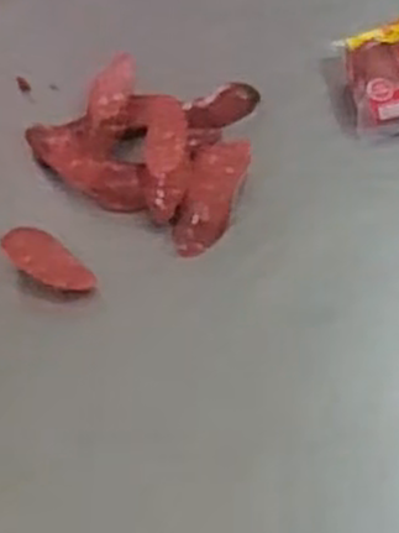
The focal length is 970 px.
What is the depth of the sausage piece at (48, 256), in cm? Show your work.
Opposite edges: (11, 229), (82, 295)
Physical size ≈ 7.3 cm
Size in pixels = sqrt((82 - 11)^2 + (295 - 229)^2) = 97 px
Distance = focal length * physical size / size in pixels = 970 * 7.3 / 97 = 73.0 cm
